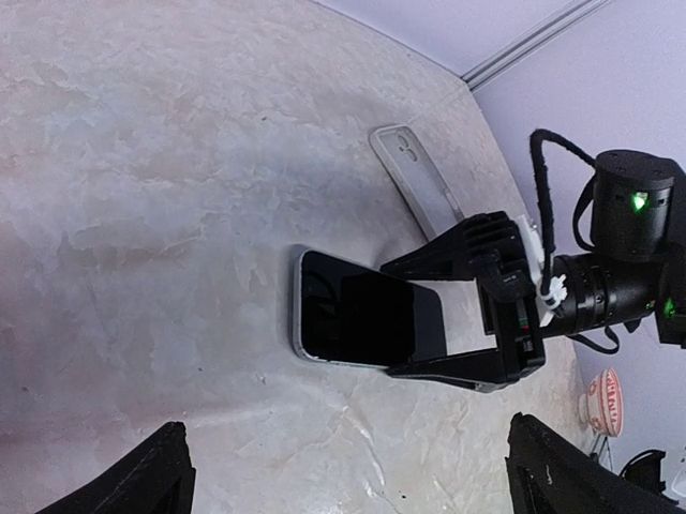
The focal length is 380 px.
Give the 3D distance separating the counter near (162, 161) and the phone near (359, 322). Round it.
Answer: 16 cm
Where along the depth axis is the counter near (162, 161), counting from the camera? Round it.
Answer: 20 cm
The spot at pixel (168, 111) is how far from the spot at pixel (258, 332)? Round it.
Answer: 15 cm
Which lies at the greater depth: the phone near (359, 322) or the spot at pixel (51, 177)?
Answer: the phone near (359, 322)
